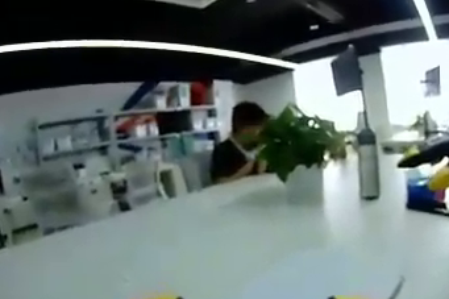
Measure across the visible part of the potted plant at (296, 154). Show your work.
Actual size: about 25.6 cm
Edges: (283, 180), (316, 116)
Apparent size = sqrt((316 - 283)^2 + (180 - 116)^2) = 72 px
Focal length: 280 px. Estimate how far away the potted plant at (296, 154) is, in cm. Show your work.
Depth = focal length * actual size / apparent size = 280 * 25.6 / 72 = 99.6 cm
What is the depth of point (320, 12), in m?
3.95
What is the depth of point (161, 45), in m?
3.83
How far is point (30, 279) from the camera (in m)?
0.51
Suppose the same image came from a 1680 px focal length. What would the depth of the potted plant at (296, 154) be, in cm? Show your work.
Depth = focal length * actual size / apparent size = 1680 * 25.6 / 72 = 597.3 cm
